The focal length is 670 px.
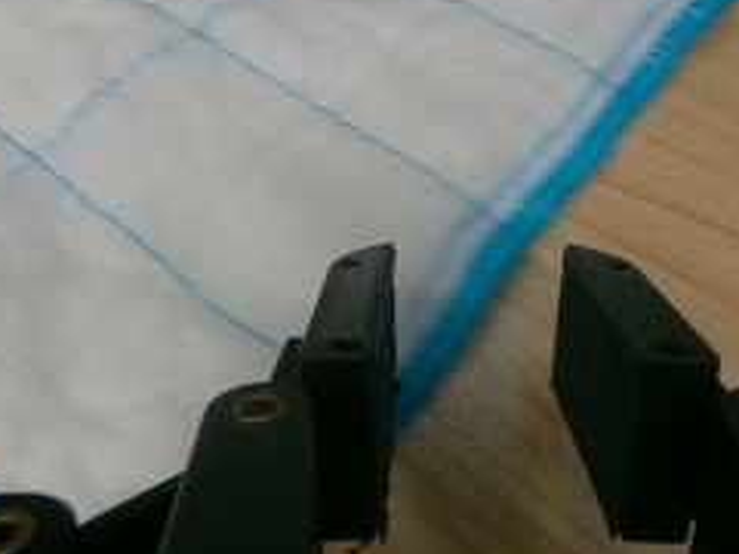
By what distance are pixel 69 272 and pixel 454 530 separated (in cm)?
8.4

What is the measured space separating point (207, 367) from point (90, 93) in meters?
0.073

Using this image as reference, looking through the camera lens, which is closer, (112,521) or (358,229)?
(112,521)

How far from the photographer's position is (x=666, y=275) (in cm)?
12.3

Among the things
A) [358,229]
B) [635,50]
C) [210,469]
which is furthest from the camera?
[635,50]

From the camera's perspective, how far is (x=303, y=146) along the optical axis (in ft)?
0.464

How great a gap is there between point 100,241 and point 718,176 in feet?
0.408

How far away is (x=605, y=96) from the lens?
0.145 metres

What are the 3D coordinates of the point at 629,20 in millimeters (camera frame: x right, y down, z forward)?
(63, -62, 156)

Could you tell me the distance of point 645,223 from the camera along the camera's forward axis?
12.8 centimetres

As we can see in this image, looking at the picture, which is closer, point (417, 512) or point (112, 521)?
point (112, 521)

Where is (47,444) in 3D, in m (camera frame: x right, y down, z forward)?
(-0.052, 0.027, 0.112)

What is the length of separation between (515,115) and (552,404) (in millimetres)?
65

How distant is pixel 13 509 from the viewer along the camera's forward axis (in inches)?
2.49

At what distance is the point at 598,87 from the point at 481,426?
8.3cm

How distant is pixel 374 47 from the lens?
15.5 centimetres

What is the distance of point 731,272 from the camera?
0.401 ft

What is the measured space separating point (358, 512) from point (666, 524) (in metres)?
0.035

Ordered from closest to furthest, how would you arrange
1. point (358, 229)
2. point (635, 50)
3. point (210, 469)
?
point (210, 469)
point (358, 229)
point (635, 50)

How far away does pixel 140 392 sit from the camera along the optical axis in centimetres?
11.6

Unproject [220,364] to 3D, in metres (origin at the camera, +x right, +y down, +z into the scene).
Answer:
(-0.026, 0.015, 0.118)

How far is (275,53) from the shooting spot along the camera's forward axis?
15.5 centimetres

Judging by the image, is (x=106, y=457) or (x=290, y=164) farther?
(x=290, y=164)
